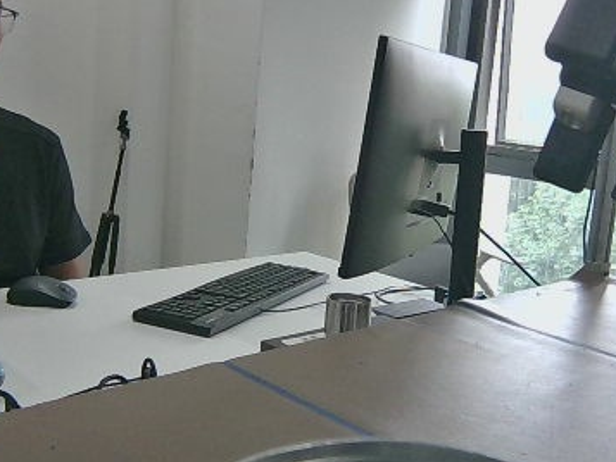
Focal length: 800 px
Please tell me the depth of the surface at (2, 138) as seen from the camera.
The z-distance from the camera to the surface at (2, 138) is 1.39 metres.

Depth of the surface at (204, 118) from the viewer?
The range from the camera to the surface at (204, 118) is 2.56 metres.

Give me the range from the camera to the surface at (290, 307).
The estimated depth of the surface at (290, 307) from the camera is 1.37 metres.

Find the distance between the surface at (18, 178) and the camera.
Looking through the camera, the surface at (18, 178) is about 1.40 metres away.

